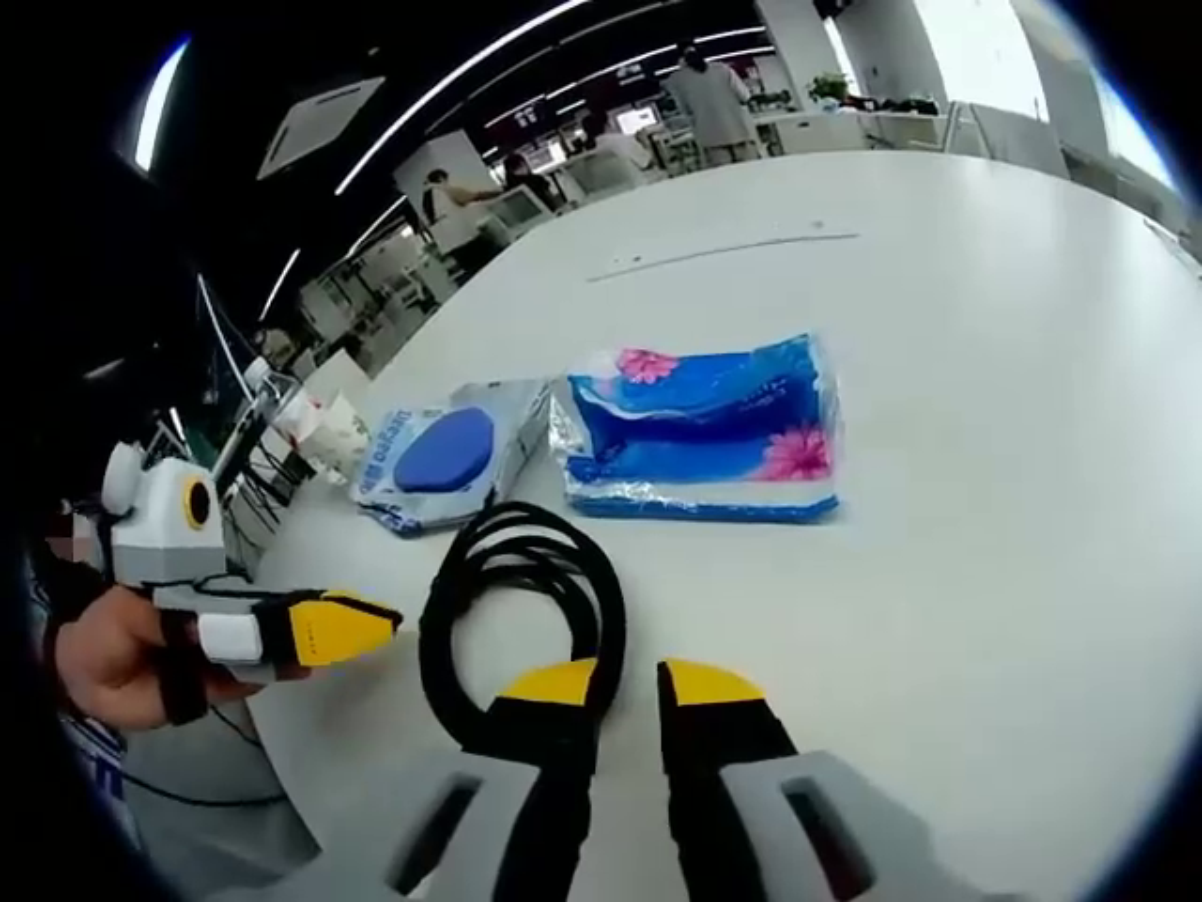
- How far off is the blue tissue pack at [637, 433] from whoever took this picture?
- The depth is 19.1cm.
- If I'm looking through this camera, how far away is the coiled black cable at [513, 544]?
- 17.9cm, roughly.
